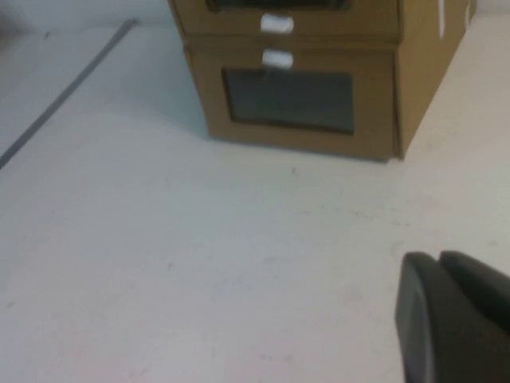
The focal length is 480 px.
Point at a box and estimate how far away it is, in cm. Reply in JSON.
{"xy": [355, 99], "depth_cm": 52.7}
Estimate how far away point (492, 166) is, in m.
0.520
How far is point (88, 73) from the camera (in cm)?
101.7
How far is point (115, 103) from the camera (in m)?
0.882
